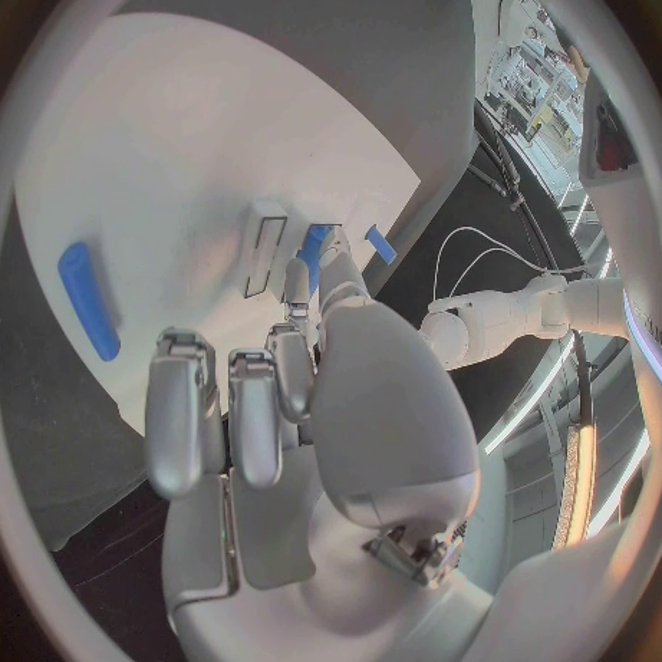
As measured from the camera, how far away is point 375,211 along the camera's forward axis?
211 mm

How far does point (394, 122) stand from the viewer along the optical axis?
122 mm

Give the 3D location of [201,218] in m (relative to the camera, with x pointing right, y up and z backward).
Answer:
(-0.063, 0.044, -0.077)

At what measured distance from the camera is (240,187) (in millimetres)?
82

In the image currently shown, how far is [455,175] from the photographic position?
0.400 metres

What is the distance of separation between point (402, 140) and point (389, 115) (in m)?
0.041

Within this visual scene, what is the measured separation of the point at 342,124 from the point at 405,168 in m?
0.135

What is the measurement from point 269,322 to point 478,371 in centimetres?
108.5

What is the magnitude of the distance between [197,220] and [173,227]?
0.013 meters

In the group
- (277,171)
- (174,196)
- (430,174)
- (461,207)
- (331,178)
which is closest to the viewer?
(174,196)

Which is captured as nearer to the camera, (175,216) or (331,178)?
(175,216)

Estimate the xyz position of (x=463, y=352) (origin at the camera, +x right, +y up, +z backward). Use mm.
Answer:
(221, -29, -281)

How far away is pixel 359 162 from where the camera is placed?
0.132 meters

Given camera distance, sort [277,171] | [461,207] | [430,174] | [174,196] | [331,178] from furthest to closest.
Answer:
1. [461,207]
2. [430,174]
3. [331,178]
4. [277,171]
5. [174,196]

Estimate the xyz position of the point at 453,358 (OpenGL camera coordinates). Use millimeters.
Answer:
(197, -36, -278)

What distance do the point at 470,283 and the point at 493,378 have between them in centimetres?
54.9

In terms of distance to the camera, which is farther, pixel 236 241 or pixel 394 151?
pixel 394 151

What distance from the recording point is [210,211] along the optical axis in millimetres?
78

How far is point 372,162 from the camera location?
0.142m

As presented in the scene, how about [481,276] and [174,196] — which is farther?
[481,276]

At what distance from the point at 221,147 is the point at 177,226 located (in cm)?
3.5

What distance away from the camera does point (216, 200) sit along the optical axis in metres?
0.076

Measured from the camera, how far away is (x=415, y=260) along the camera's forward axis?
670 millimetres
